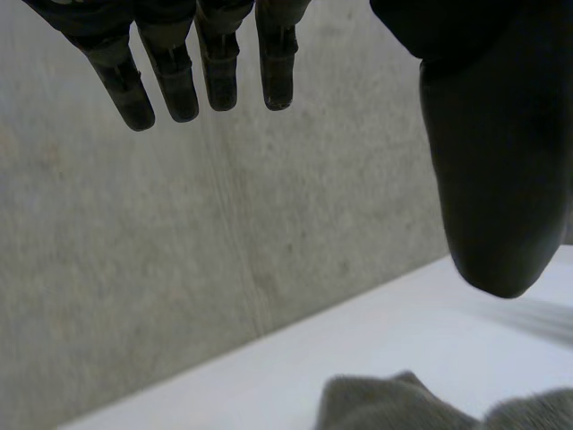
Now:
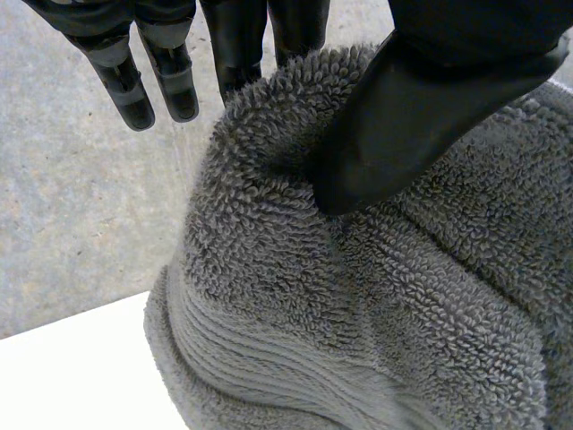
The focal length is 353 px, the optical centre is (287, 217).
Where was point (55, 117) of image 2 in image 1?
[113, 202]
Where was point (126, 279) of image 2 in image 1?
[182, 353]
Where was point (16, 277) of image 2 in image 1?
[79, 360]
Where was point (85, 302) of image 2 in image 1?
[143, 380]
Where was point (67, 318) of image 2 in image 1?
[127, 398]
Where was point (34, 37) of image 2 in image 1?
[95, 131]
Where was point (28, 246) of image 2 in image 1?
[90, 329]
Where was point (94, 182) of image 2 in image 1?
[149, 260]
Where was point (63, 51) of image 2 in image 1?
[119, 141]
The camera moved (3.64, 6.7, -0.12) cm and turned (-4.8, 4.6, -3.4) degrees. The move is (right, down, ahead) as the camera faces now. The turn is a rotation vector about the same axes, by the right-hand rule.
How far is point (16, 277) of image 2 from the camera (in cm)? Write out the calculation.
In image 1: (79, 360)
Lens distortion: small
With the camera's turn undone = (79, 360) rotated by (4.8, -4.6, 3.4) degrees = (38, 320)
Parallax in y = 320 - 277 = 43 px
Pixels from centre = 320 - 217 = 103 px
Depth = (focal length × move down - pixels from centre × move ahead) / parallax = (353 × 6.7 - 103 × (-0.12)) / 43 = (2365.1 - (-12.36)) / 43 = 2377.46 / 43 = 55.3 cm
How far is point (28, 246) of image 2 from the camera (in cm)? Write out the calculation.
In image 1: (90, 329)
Lens distortion: small
With the camera's turn undone = (90, 329) rotated by (4.8, -4.6, 3.4) degrees = (50, 289)
Parallax in y = 289 - 246 = 43 px
Pixels from centre = 289 - 217 = 72 px
Depth = (focal length × move down - pixels from centre × move ahead) / parallax = (353 × 6.7 - 72 × (-0.12)) / 43 = (2365.1 - (-8.64)) / 43 = 2373.74 / 43 = 55.2 cm
